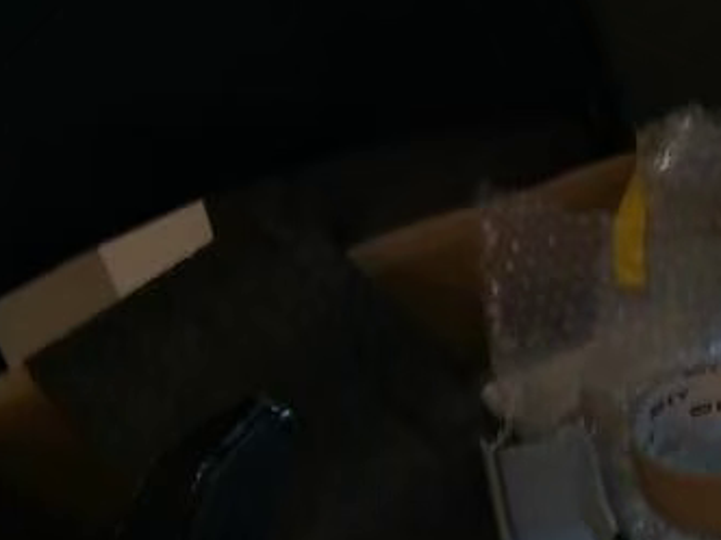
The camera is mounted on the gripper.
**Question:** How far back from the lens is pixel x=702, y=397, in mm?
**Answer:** The depth is 344 mm.

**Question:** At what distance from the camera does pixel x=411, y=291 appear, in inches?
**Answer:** Roughly 16.3 in.

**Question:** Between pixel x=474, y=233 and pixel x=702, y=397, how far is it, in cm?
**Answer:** Best guess: 12.7 cm.

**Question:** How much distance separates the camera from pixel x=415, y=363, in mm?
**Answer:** Around 354 mm.

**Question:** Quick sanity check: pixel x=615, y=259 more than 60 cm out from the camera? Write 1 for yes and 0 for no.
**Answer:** 0

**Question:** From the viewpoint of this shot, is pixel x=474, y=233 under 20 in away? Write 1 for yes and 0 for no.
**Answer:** 1

